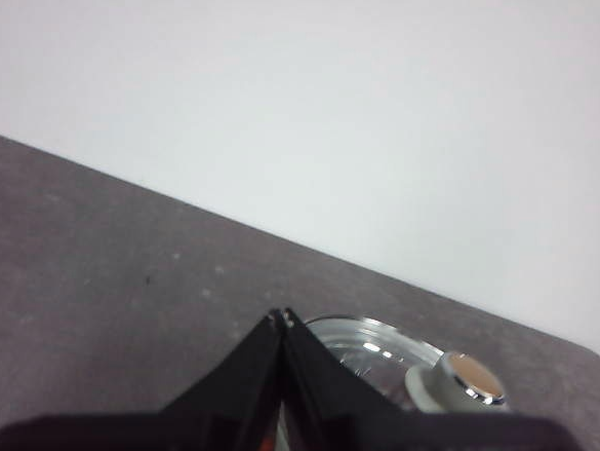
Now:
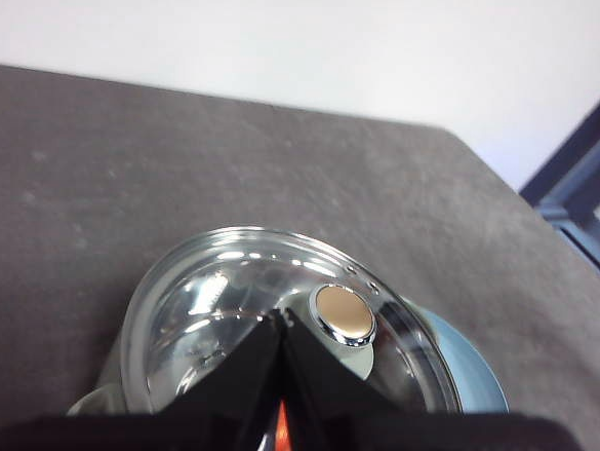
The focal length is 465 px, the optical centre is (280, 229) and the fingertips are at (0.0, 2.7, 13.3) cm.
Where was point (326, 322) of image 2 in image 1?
[461, 379]
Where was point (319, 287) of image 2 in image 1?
[451, 352]
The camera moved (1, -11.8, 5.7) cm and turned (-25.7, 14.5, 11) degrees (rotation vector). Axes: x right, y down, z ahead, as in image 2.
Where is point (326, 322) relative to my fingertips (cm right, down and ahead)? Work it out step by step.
In image 1: (461, 379)
Lens distortion: small
Corrected for the turn = (461, 379) rotated by (25.7, -14.5, -11) degrees = (335, 140)
Shift in y = 140 − 322 = -182 px
Pixels from centre = 140 − 229 = -89 px
Depth = (focal length × move down − pixels from centre × move ahead) ÷ shift = (465 × (-11.8) − (-89) × 5.7) ÷ (-182) = (-5487 − (-507.3)) ÷ (-182) = -4979.7 ÷ (-182) = 27.4 cm
Right of the camera = (x − centre x) × depth ÷ focal length = (326 − 280) × 27.4 ÷ 465 = 2.7 cm
Down from the camera = (y − centre y) × depth ÷ focal length = (322 − 229) × 27.4 ÷ 465 = 5.5 cm
Offset = (right, down, depth) − fingertips = (2.7, 5.5, 27.4) − (0.0, 2.7, 13.3) = (2.7, 2.8, 14.1) cm
Between the fingers? no
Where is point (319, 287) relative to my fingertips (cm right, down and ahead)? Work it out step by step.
In image 1: (451, 352)
Lens distortion: small
Corrected for the turn = (451, 352) rotated by (25.7, -14.5, -11) degrees = (324, 117)
Shift in y = 117 − 287 = -170 px
Pixels from centre = 117 − 229 = -112 px
Depth = (focal length × move down − pixels from centre × move ahead) ÷ shift = (465 × (-11.8) − (-112) × 5.7) ÷ (-170) = (-5487 − (-638.4)) ÷ (-170) = -4848.6 ÷ (-170) = 28.5 cm
Right of the camera = (x − centre x) × depth ÷ focal length = (319 − 280) × 28.5 ÷ 465 = 2.4 cm
Down from the camera = (y − centre y) × depth ÷ focal length = (287 − 229) × 28.5 ÷ 465 = 3.6 cm
Offset = (right, down, depth) − fingertips = (2.4, 3.6, 28.5) − (0.0, 2.7, 13.3) = (2.4, 0.9, 15.2) cm
Between the fingers? no
